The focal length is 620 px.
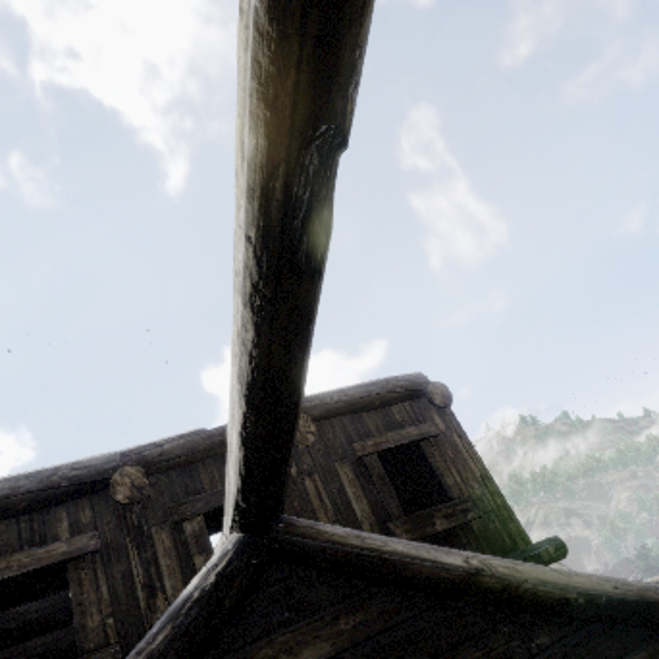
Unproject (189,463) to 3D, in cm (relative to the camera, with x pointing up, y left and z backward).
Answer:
(-157, 163, -772)

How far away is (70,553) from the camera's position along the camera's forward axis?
6.74 meters

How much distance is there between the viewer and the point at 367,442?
8366 mm

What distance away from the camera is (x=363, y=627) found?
452 cm

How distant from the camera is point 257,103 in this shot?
85.0 inches

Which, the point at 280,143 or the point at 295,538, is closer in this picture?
the point at 280,143

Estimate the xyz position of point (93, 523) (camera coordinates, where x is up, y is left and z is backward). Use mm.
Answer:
(-2052, 2498, -7087)

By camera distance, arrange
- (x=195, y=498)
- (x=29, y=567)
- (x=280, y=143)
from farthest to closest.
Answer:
(x=195, y=498)
(x=29, y=567)
(x=280, y=143)

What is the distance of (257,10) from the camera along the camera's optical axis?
1920mm

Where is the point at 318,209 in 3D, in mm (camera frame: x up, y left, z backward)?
(538, 36, -2695)

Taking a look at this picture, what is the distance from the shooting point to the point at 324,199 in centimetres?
270

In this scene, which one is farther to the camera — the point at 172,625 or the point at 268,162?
the point at 172,625

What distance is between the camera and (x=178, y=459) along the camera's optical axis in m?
7.65

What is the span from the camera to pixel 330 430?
8.46 metres

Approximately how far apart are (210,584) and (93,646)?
276 cm

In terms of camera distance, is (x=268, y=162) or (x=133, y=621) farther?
(x=133, y=621)

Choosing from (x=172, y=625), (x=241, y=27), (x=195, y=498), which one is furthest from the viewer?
(x=195, y=498)

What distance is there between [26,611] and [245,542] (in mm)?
7383

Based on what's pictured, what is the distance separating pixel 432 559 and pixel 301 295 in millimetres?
2822

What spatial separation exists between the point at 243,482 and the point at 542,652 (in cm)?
258

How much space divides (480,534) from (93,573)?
15.1 ft

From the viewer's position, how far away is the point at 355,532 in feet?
16.0

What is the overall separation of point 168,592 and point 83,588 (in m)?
0.82
